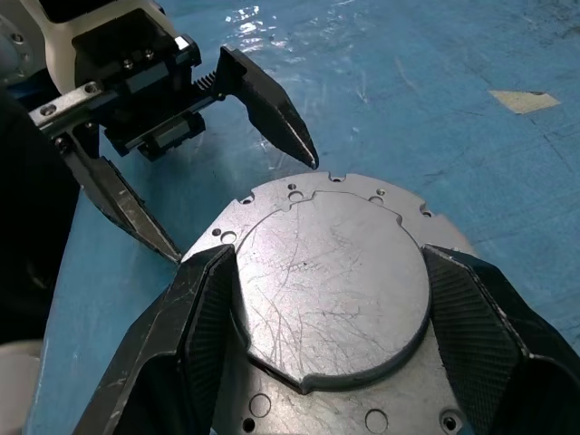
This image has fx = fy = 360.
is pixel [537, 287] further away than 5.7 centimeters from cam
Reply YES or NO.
YES
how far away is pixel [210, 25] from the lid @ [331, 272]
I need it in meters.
0.371
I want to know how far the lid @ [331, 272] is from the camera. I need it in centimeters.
9.6
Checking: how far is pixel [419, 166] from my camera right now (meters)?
0.192
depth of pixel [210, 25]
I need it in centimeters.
37.9
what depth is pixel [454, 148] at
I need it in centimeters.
19.5
